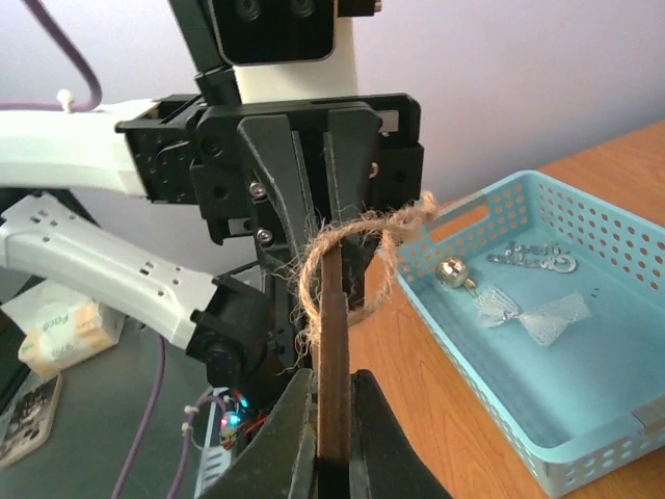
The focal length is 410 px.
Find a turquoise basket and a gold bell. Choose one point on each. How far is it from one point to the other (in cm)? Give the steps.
Turquoise basket: at (576, 402), depth ≈ 33.7 cm
Gold bell: at (451, 269), depth ≈ 47.9 cm
Gap across the image ≈ 12.2 cm
Depth gap = 47.9 - 33.7 = 14.2 cm
Straight-line distance = √(gap across the image² + depth gap²) = √(12.2² + 14.2²) = 18.7 cm
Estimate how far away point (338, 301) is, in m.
0.088
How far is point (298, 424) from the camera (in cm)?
6.7
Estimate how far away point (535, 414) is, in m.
0.342
